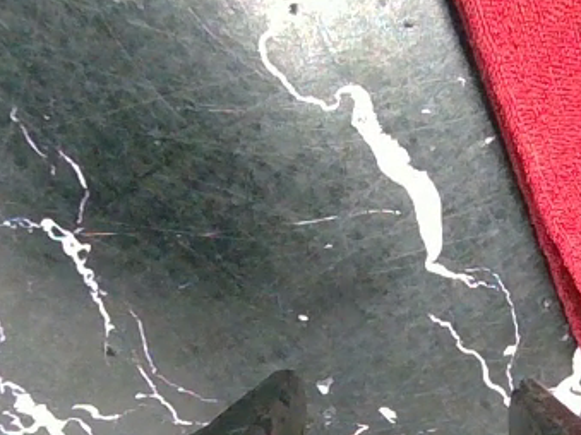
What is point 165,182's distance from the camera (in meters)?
0.139

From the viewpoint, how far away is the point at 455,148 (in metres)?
0.154

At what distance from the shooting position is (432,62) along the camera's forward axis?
0.143 meters

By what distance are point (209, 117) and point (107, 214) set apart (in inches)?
1.00

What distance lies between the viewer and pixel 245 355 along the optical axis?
0.164 m

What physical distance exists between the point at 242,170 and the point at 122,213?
2.3 centimetres

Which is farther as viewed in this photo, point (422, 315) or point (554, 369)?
point (554, 369)

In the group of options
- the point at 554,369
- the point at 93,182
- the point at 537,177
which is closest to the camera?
the point at 93,182

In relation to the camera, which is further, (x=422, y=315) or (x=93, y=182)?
(x=422, y=315)

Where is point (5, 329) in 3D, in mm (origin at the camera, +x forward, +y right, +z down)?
(144, -51, 21)

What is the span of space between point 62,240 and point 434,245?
7.7 centimetres

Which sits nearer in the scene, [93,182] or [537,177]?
[93,182]

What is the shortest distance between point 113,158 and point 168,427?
0.214 ft

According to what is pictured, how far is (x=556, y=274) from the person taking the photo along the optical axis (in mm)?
177

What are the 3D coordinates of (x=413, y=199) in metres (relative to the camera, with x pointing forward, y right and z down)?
(0.158, 0.027, -0.004)

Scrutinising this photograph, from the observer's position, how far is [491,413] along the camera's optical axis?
0.203 m

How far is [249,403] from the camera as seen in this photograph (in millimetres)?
123

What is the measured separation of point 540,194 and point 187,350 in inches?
3.27

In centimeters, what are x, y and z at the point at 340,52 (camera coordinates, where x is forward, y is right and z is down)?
(13.7, 0.9, -2.9)

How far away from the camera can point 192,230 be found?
0.146m

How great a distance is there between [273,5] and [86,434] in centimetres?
9.6

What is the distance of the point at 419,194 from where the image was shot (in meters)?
0.157

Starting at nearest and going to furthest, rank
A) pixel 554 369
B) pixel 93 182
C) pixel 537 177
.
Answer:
1. pixel 93 182
2. pixel 537 177
3. pixel 554 369
